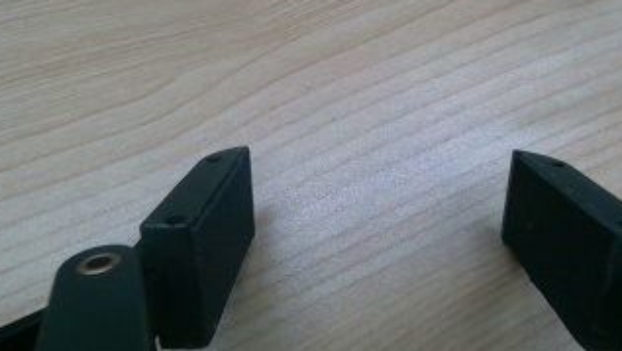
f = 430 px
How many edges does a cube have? A cube has 12 edges.
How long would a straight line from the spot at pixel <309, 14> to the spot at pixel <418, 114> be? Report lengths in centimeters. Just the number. 5.4
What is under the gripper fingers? A light wood-grain surface
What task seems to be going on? No clear task; gripper open, holding nothing
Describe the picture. Two black gripper fingers are held apart over a bare, light wood-grain surface.
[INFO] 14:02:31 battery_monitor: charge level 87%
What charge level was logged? The logged charge level was 87%.
